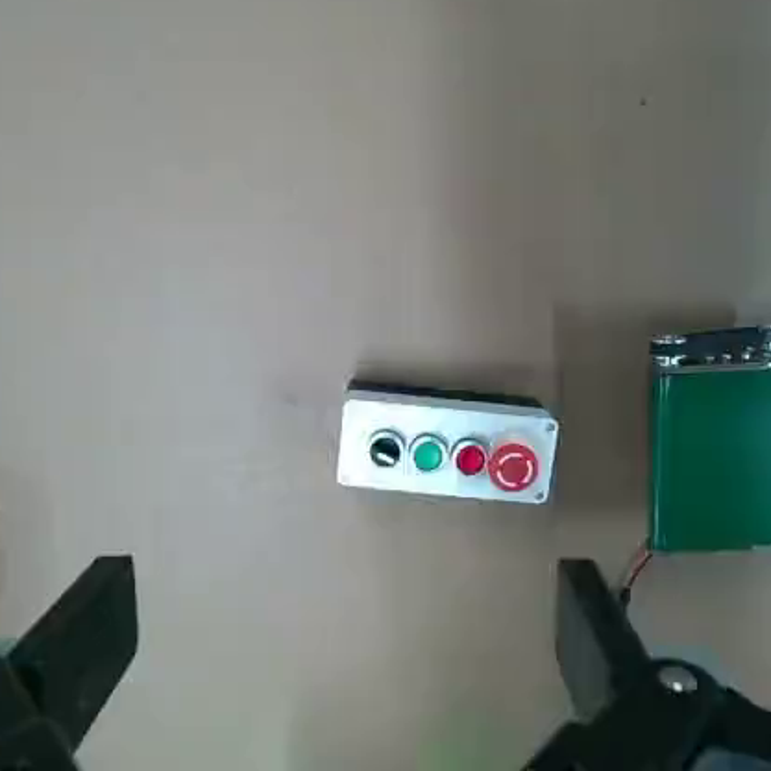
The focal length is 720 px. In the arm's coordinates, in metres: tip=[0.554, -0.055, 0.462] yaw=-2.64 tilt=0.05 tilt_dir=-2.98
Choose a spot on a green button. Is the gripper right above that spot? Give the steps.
Green button: at (429, 455)
Spot straight below the gripper: (363, 319)
Offset right in the picture ~ 0.051 m
Offset up in the picture ~ -0.099 m
Picture right, in the arm's axes = (cos(yaw), sin(yaw)) = (cos(-2.64), sin(-2.64)) = (-0.877, -0.481)
Picture up, in the arm's axes = (-sin(yaw), cos(yaw)) = (0.481, -0.877)
Move = offset right * picture right + offset up * picture up = 0.051 * (-0.877, -0.481) + (-0.099) * (0.481, -0.877) = (-0.092, 0.062) m
Target = tip + move = (0.554, -0.055) + (-0.092, 0.062) = (0.462, 0.007) m
Distance to move = sqrt((-0.092)**2 + 0.062**2) = 0.111 m
Lined up (within 0.02 m)? 0.111 >= 0.02, so no
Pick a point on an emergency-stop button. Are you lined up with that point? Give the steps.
Emergency-stop button: at (511, 465)
Spot straight below the gripper: (363, 319)
Offset right in the picture ~ 0.112 m
Offset up in the picture ~ -0.103 m
Picture right, in the arm's axes = (cos(yaw), sin(yaw)) = (cos(-2.64), sin(-2.64)) = (-0.877, -0.481)
Picture up, in the arm's axes = (-sin(yaw), cos(yaw)) = (0.481, -0.877)
Move = offset right * picture right + offset up * picture up = 0.112 * (-0.877, -0.481) + (-0.103) * (0.481, -0.877) = (-0.148, 0.036) m
Target = tip + move = (0.554, -0.055) + (-0.148, 0.036) = (0.406, -0.019) m
Distance to move = sqrt((-0.148)**2 + 0.036**2) = 0.152 m
Lined up (within 0.02 m)? 0.152 >= 0.02, so no
